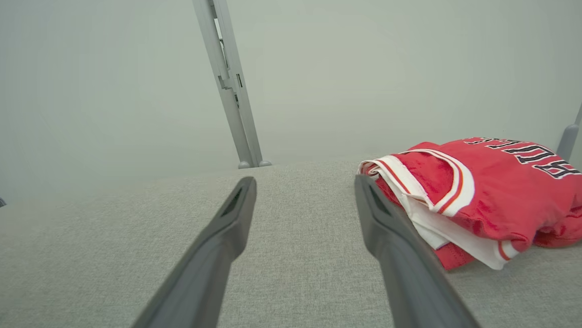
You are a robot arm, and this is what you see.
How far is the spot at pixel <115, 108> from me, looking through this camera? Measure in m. ~0.732 m
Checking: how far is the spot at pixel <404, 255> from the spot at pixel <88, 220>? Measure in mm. ~467 mm
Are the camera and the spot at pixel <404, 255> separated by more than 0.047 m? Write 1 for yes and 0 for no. 1
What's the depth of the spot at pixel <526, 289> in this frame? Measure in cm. ~19.0 cm
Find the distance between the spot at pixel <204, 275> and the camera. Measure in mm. ~66 mm
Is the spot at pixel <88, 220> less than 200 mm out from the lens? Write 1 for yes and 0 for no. 0
